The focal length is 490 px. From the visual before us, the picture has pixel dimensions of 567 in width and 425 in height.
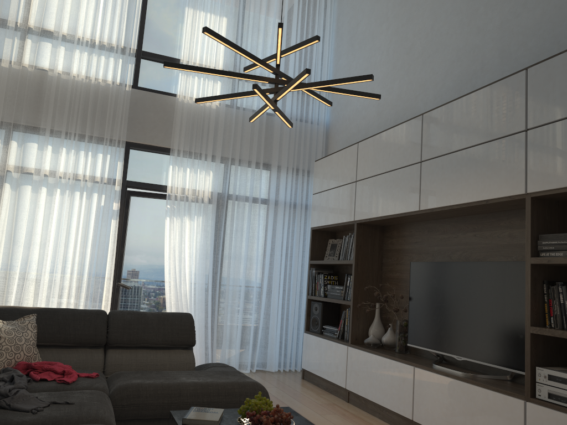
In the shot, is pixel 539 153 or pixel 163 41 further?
pixel 163 41

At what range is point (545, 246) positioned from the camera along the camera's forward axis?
2809mm

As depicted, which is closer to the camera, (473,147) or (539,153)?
(539,153)

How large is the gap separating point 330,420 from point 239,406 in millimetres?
1151

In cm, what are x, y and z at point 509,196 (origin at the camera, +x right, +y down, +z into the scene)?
(140, -10, 305)

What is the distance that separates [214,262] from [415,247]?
2350 mm

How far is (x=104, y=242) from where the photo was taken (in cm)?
512

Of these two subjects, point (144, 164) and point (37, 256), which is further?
point (144, 164)

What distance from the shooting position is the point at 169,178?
5.53m

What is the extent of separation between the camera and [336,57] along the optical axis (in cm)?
633

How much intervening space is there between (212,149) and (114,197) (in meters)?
1.20

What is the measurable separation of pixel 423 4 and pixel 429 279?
2642 mm

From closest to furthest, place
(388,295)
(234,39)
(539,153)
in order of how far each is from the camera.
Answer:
(539,153) < (388,295) < (234,39)

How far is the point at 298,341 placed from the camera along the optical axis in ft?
19.4

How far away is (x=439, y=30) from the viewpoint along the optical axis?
4.42 metres

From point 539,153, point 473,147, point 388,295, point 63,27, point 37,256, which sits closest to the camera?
point 539,153

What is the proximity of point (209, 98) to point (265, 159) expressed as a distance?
322cm

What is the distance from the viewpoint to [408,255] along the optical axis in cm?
444

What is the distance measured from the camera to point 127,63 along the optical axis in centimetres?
539

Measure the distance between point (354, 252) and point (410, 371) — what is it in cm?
133

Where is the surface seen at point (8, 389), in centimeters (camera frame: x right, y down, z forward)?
(-132, 85, 236)

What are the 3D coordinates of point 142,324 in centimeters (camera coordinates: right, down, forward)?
(-106, 83, 367)

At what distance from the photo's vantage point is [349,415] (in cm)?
409
